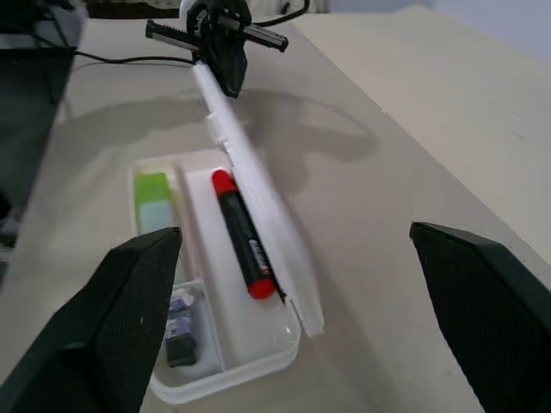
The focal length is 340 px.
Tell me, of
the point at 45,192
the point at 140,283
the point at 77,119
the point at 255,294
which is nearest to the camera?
the point at 140,283

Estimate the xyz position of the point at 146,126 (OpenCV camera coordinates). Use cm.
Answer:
(-13.1, -8.5, 35.6)

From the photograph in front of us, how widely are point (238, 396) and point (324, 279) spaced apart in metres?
0.092

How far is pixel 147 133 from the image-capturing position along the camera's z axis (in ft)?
1.139

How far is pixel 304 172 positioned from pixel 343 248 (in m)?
0.091

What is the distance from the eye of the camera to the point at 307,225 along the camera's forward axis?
0.868 ft

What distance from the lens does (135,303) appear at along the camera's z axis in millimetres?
69

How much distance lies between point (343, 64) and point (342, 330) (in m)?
0.426

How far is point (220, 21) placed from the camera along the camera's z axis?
11.25 inches

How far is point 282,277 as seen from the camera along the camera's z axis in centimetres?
20.2

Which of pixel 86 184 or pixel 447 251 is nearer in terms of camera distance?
pixel 447 251

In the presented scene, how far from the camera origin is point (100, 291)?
0.063m

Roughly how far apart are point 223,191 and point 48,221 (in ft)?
0.438

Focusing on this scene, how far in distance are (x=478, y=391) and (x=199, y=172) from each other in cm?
25.8

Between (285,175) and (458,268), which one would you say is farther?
(285,175)

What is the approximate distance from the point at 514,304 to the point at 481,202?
0.900ft

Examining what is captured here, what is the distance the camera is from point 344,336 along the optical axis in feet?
0.647

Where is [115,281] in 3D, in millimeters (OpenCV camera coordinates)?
(-30, 15, 65)

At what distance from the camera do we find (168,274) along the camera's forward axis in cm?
8.9

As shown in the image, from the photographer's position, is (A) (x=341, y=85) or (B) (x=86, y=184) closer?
(B) (x=86, y=184)

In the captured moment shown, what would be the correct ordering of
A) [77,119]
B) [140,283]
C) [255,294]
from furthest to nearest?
1. [77,119]
2. [255,294]
3. [140,283]

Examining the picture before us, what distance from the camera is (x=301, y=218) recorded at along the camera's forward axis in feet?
0.887

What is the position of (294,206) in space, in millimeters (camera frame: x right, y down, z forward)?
(20, 0, 279)
